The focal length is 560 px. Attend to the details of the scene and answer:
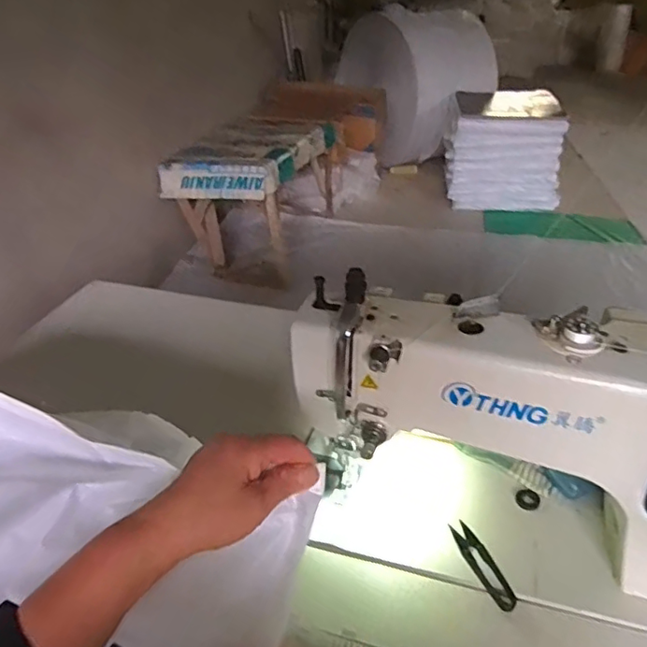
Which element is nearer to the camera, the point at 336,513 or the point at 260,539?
the point at 260,539

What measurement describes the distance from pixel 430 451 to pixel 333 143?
2435 mm

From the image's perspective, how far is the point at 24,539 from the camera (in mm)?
436

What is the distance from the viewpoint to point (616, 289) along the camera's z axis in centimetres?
240.6

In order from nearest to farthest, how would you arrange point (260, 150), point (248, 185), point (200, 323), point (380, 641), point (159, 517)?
1. point (159, 517)
2. point (380, 641)
3. point (200, 323)
4. point (248, 185)
5. point (260, 150)

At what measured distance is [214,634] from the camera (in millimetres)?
432

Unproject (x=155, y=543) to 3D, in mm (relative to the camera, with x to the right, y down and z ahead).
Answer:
(-105, 137, 348)

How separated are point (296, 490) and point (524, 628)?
0.248 m

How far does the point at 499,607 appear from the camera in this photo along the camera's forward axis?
499mm

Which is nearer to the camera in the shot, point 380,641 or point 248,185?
point 380,641

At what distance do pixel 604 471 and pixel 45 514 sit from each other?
0.447 metres

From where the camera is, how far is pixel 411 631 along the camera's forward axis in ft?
1.602

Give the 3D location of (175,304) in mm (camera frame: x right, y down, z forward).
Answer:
(-260, -34, 979)

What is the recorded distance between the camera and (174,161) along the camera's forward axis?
2.307 m

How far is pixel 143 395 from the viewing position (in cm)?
94.5

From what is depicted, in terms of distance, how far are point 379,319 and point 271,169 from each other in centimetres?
188.2

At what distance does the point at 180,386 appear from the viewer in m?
0.965

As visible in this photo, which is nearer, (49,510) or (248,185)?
(49,510)

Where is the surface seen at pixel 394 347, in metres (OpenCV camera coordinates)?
(0.057, 0.019, 0.453)

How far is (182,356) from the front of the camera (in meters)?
0.973

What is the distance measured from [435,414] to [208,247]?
7.473ft

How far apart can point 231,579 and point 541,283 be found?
7.965ft

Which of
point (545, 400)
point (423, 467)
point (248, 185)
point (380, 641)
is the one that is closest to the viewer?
point (545, 400)
